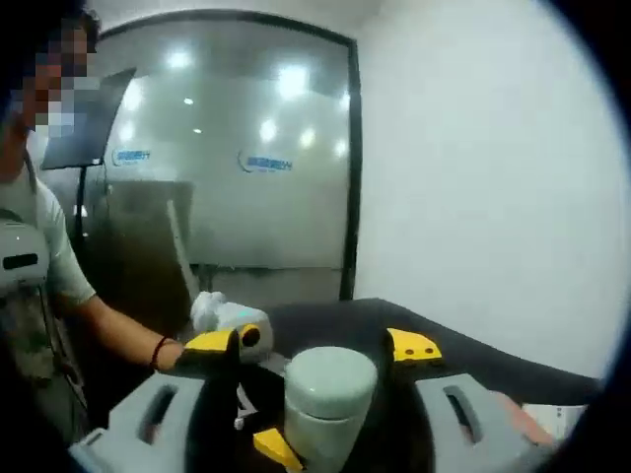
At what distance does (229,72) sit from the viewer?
737 mm

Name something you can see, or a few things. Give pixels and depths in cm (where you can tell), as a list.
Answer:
- cup [327, 402]: 8.9 cm
- lid [330, 372]

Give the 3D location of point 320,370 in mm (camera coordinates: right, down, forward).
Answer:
(4, 86, 113)

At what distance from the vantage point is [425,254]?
2.047ft

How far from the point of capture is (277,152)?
875 mm

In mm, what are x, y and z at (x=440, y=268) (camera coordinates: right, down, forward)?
(395, 103, 563)

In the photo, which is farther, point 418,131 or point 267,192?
point 267,192

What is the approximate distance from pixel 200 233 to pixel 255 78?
2.638 feet

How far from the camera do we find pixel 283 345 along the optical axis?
1.349 feet

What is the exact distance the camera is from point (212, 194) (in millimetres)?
791

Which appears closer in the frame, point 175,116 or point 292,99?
point 175,116

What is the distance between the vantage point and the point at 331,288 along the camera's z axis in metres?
1.037

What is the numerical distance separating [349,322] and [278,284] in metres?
0.458

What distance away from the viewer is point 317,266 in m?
0.997

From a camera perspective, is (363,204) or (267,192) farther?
(363,204)

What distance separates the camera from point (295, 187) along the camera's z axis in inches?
36.27

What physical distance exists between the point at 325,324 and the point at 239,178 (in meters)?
0.670

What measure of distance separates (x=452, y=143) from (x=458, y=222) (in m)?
0.255
